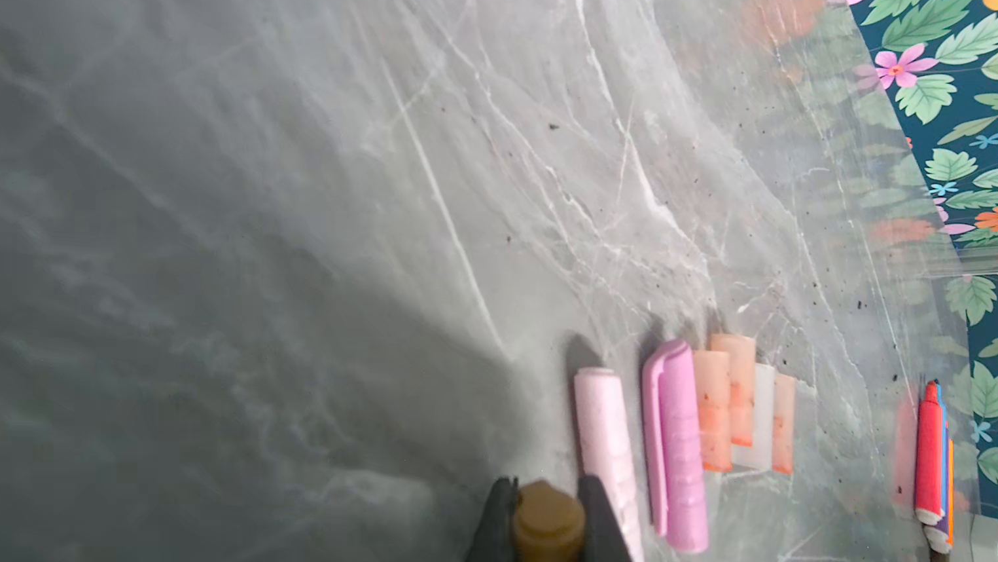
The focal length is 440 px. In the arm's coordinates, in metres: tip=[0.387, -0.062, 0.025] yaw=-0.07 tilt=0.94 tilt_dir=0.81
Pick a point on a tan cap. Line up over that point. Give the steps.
Tan cap: pixel (546, 541)
Going straight down, the gripper lands at: (548, 507)
Error right in the image ~ -0.016 m
Error up in the image ~ 0.003 m
Image right, in the arm's axes = (cos(yaw), sin(yaw)) = (cos(-0.07), sin(-0.07)) = (0.998, -0.070)
Image up, in the arm's axes = (-sin(yaw), cos(yaw)) = (0.070, 0.998)
Move = error right * image right + error up * image up = -0.016 * (0.998, -0.070) + 0.003 * (0.070, 0.998) = (-0.016, 0.004) m
New position = tip + move = (0.387, -0.062) + (-0.016, 0.004) = (0.371, -0.058) m
Length of the move = sqrt((-0.016)**2 + 0.004**2) = 0.016 m
Lined up before moving (within 0.02 m)? 0.016 < 0.02, so yes
